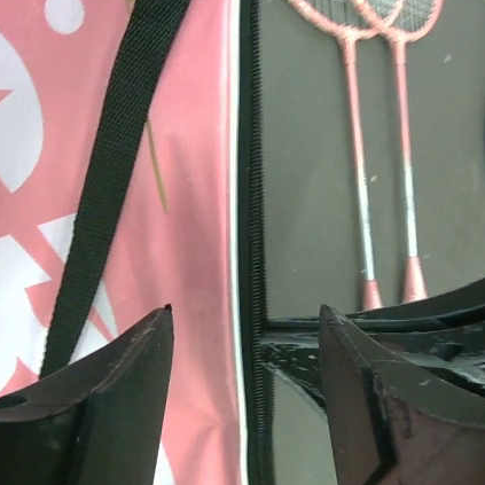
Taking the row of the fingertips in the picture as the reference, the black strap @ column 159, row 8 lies above it.
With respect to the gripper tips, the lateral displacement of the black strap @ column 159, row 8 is 3.4 centimeters to the left.
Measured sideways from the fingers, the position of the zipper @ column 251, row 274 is 0.3 centimeters to the right.
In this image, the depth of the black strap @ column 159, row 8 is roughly 17.5 centimeters.
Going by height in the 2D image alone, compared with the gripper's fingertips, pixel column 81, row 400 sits lower.
